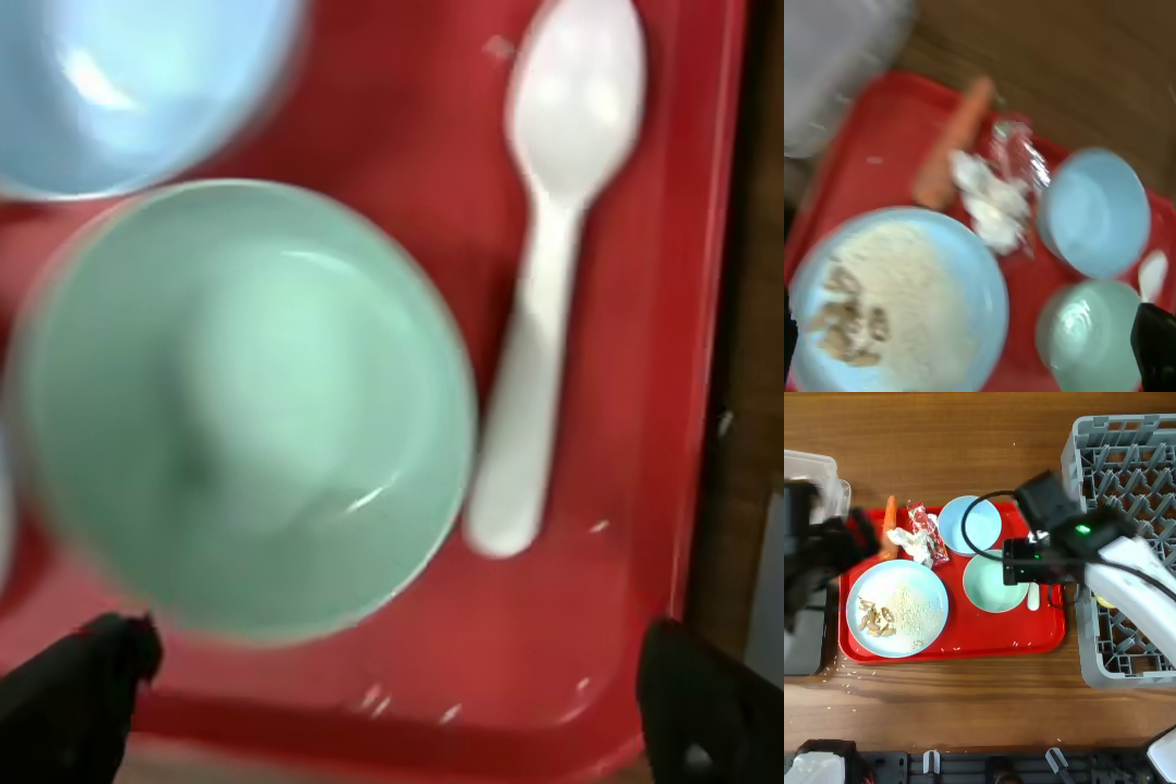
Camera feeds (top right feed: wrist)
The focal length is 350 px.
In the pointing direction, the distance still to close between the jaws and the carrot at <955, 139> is 22.8 centimetres.
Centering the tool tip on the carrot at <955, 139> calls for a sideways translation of 0.8 centimetres left.
